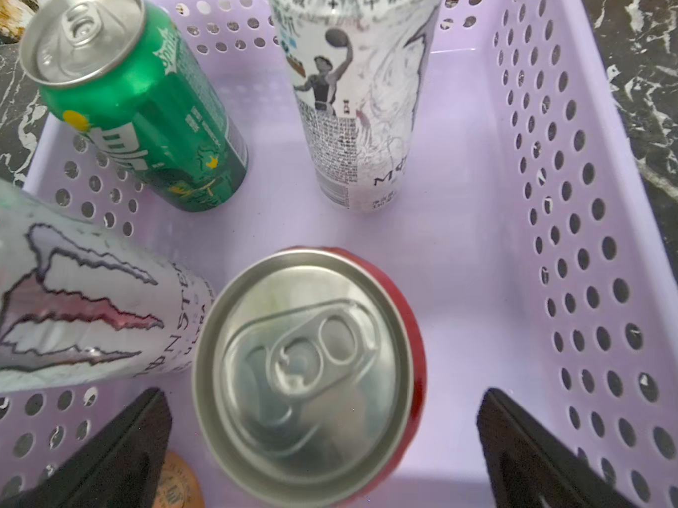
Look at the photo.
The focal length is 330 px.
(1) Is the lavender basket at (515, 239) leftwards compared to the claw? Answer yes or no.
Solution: No.
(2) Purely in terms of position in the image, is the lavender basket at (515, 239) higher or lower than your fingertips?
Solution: Higher.
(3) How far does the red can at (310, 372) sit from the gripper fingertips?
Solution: 0.7 in.
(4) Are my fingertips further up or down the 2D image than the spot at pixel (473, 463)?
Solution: Up.
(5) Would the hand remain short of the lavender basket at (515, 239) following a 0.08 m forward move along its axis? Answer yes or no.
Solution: Yes.
